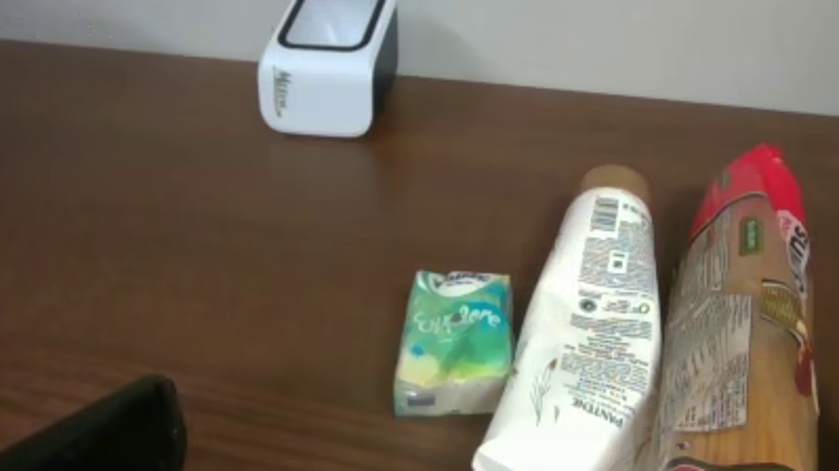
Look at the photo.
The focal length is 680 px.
To grasp the small green tissue packet at (457, 354), what opening width is needed?
A: 3 centimeters
B: 11 centimeters
C: 7 centimeters
D: 5 centimeters
D
Quick question, how long is the small green tissue packet at (457, 354)?
A: 7 centimeters
B: 3 centimeters
C: 2 centimeters
D: 14 centimeters
A
